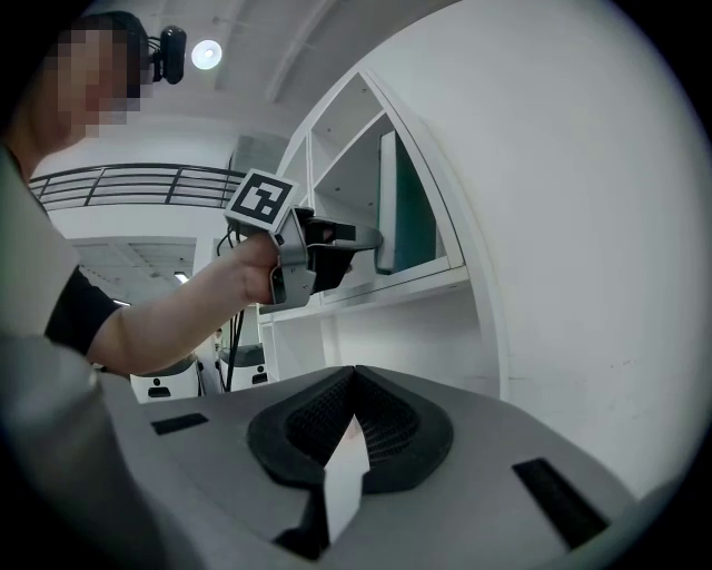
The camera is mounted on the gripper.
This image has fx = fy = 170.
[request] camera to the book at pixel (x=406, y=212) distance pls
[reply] 22.7 cm.
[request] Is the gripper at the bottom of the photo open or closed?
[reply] Its black jaws look closed, meeting at the tip around a thin pale piece.
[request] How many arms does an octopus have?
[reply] Eight arms
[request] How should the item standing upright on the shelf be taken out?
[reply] Grip it firmly by its sides and slide it straight out so it doesn't catch on the shelf.
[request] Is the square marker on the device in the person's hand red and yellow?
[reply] No, the square marker is black and white.
